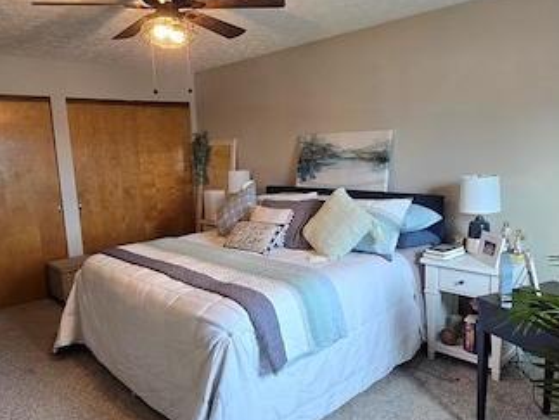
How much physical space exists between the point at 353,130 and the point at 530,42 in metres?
1.43

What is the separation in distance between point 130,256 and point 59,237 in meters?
2.02

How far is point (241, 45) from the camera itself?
4060mm

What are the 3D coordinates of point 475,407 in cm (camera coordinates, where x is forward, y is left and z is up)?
(242, -107, -109)

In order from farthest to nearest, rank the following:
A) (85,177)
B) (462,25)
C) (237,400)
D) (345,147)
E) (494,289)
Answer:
(85,177)
(345,147)
(462,25)
(494,289)
(237,400)

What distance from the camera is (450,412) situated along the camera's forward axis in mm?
2389

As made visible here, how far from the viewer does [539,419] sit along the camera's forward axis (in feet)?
7.45

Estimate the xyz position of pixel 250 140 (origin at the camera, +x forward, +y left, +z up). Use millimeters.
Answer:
(4787, 327, 755)

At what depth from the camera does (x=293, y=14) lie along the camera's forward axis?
3.16 m

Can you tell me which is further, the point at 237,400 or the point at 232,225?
the point at 232,225

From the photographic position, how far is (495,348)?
8.69 ft

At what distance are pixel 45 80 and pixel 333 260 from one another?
11.3 ft

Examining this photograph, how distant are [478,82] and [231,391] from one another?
8.43 feet

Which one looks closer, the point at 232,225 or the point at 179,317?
the point at 179,317

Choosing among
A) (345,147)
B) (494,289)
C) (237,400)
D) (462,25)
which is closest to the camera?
(237,400)

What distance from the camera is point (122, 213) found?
16.3ft

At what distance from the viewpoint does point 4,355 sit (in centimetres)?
322

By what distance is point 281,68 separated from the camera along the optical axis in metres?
4.31

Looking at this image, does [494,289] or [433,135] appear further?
[433,135]

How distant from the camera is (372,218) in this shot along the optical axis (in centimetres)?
296

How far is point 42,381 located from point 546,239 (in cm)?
339

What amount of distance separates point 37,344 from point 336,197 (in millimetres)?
2568

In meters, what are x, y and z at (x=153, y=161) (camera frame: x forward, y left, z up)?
(5.15, 1.50, 0.57)
